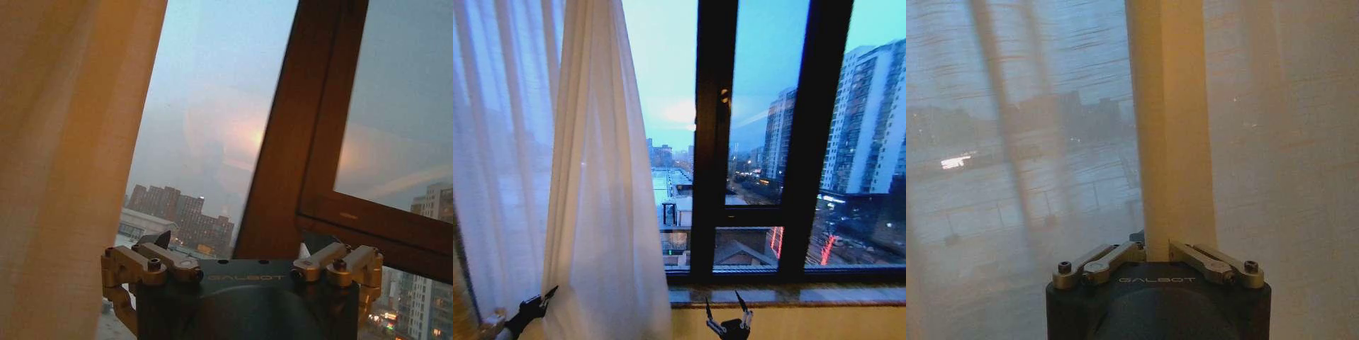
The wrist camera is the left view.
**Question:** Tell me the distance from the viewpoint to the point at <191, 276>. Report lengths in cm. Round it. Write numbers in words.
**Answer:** twenty-two centimetres

